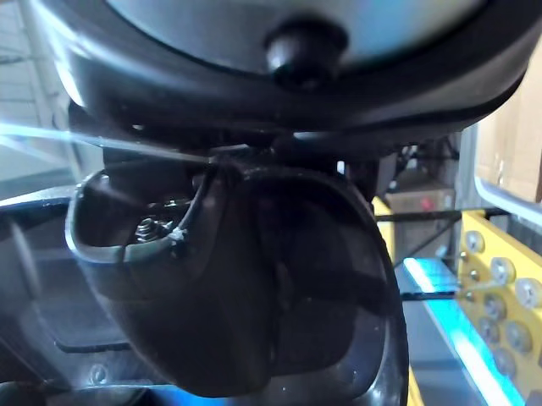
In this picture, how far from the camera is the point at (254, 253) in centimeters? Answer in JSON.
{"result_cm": 7.8}
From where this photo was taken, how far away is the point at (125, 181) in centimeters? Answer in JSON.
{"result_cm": 7.2}
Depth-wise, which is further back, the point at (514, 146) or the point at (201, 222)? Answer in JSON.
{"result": "point at (514, 146)"}
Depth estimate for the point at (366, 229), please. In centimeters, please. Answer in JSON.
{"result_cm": 8.7}
